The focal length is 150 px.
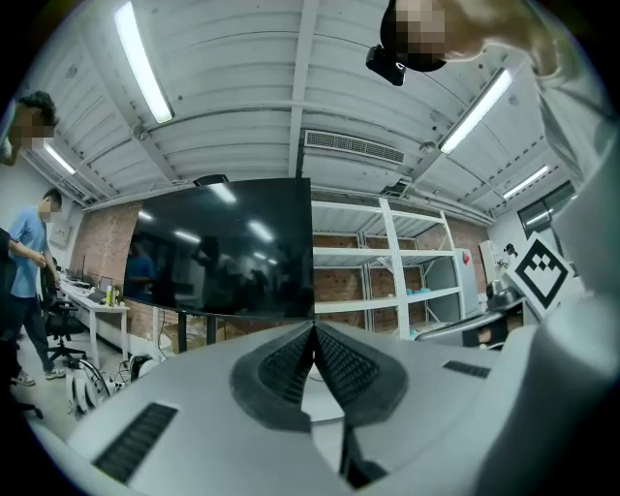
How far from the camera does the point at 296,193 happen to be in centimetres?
70.9

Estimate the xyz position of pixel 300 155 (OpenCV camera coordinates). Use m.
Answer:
(-0.115, -1.127, 1.598)

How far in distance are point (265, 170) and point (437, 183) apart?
10.069 feet

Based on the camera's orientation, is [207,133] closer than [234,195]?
No

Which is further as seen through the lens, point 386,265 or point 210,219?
point 386,265

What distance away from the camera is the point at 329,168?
5.390 feet

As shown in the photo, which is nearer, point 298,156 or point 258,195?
point 258,195

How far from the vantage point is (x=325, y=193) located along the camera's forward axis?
78.91 inches

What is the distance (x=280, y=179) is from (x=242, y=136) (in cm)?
139.6

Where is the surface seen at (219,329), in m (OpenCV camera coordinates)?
(-0.667, 0.604, 0.888)

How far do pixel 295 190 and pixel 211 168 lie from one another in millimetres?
2044

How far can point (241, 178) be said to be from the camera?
2119 millimetres

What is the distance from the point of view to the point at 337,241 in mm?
1825

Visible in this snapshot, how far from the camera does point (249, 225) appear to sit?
655 mm

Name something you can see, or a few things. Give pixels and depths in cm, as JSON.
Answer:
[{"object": "screen", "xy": [224, 249], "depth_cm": 62.1}]

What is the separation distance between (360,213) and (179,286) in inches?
58.57

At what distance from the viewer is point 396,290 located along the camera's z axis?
1.081m

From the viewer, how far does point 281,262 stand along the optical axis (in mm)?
614
